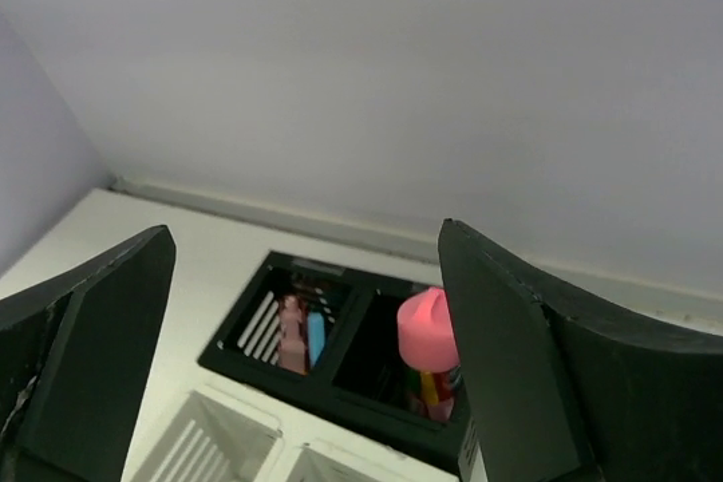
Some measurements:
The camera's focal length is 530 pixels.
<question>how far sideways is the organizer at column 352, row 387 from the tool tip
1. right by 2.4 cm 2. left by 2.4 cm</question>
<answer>1</answer>
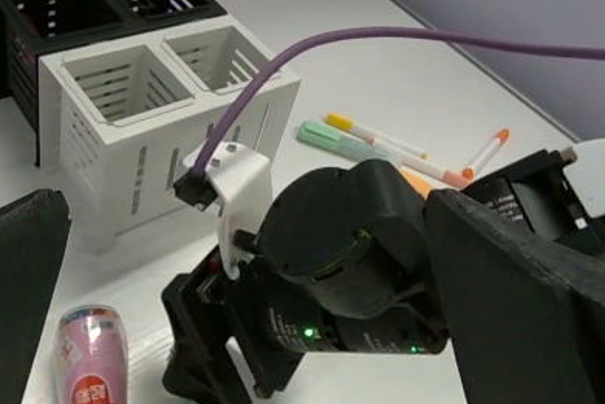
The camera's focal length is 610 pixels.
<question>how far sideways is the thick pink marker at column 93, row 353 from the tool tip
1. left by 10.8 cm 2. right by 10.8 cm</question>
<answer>1</answer>
